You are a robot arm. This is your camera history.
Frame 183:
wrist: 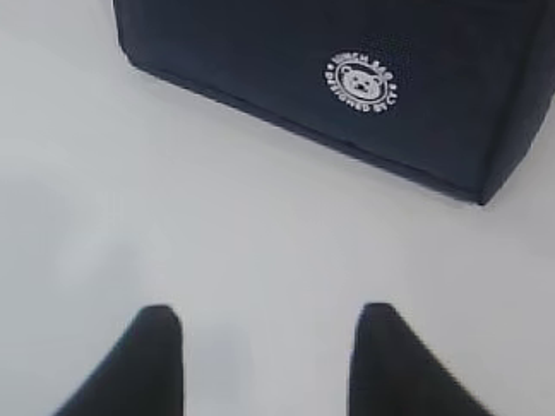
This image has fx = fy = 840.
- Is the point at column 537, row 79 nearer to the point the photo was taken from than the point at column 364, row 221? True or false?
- true
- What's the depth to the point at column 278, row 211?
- Around 42.1 cm.
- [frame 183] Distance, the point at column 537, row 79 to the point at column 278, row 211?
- It's about 14.1 cm.
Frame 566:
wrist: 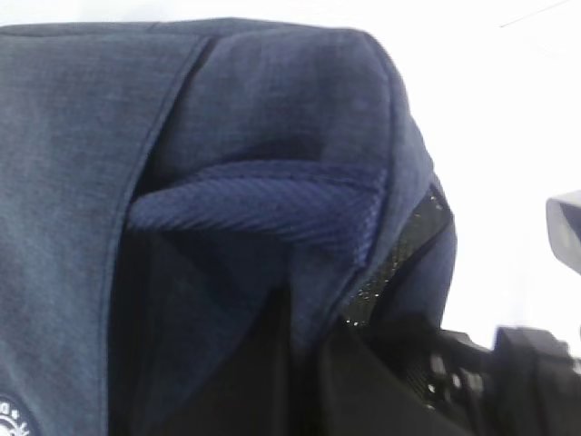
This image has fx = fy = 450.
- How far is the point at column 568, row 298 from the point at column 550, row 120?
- Just about 22.8 cm.
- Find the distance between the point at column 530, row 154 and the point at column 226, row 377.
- ~54.8 cm
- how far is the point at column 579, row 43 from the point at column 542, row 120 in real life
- It comes to 11.3 cm.
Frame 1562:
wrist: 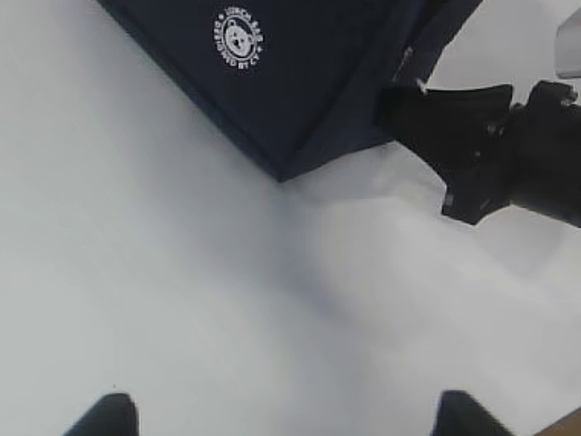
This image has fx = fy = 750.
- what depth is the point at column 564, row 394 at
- Roughly 47.4 cm from the viewpoint.
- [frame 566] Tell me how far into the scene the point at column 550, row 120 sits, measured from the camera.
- That's 55.4 cm.
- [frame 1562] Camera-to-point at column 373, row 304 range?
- Its depth is about 45.9 cm.
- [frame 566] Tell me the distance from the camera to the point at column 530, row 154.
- That's 53.1 cm.
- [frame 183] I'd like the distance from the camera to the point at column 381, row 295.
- I'd estimate 39.5 cm.
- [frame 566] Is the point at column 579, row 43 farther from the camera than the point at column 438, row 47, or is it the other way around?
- It would be the point at column 579, row 43.
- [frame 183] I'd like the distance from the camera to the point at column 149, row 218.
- 42.1 cm, roughly.
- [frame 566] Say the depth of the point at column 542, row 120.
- It's roughly 54.5 cm from the lens.
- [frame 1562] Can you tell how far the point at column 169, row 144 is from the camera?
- About 47.1 cm from the camera.
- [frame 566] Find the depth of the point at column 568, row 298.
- Somewhere near 57.8 cm.
